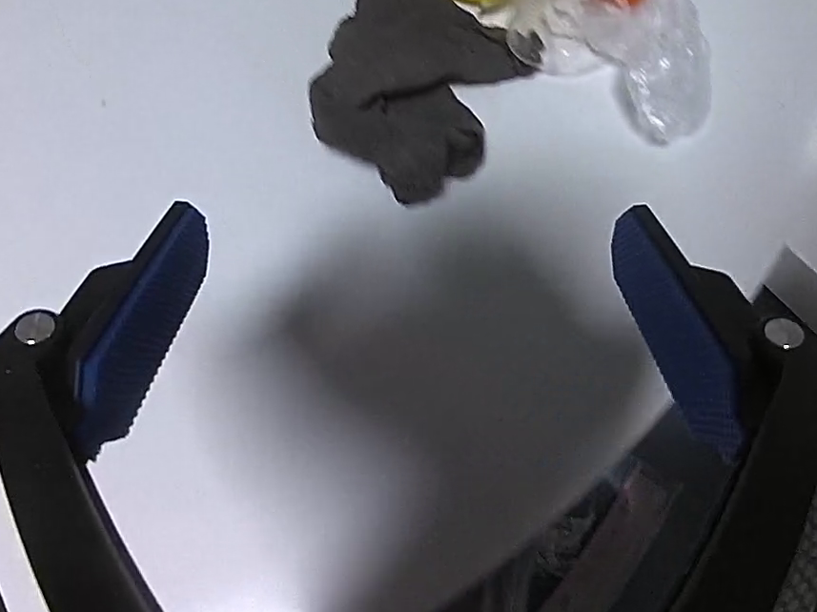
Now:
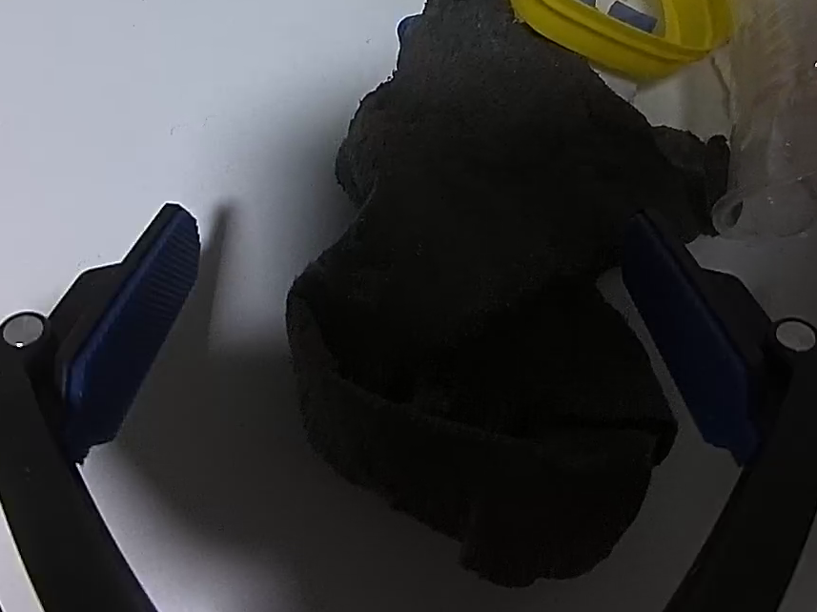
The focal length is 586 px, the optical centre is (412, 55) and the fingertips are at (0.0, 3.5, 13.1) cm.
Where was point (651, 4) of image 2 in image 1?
out of view
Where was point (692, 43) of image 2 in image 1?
out of view
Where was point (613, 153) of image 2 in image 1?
[452, 31]
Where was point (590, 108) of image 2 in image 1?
[449, 16]
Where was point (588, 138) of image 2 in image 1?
[446, 27]
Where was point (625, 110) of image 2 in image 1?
[469, 16]
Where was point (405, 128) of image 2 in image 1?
[357, 28]
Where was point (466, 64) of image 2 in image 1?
[385, 0]
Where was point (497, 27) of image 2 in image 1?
out of view
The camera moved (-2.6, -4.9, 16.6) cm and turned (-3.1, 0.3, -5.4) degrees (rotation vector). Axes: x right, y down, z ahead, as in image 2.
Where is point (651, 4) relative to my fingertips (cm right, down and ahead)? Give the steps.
In image 1: out of view, so can't triangulate
Estimated depth ≈ 18.2 cm
Right of the camera ≈ 7.9 cm
Down from the camera ≈ -1.7 cm
From the fingertips = (right, down, depth) − fingertips = (7.9, -1.7, 18.2) − (0.0, 3.5, 13.1) = (7.9, -5.2, 5.1) cm
Between the fingers? no
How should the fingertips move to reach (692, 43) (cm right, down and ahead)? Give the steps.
In image 1: out of view, so can't triangulate
Estimated depth ≈ 16.2 cm
Right of the camera ≈ 8.4 cm
Down from the camera ≈ -0.4 cm
From the fingertips = (right, down, depth) − fingertips = (8.4, -0.4, 16.2) − (0.0, 3.5, 13.1) = (8.4, -3.9, 3.1) cm
Between the fingers? no
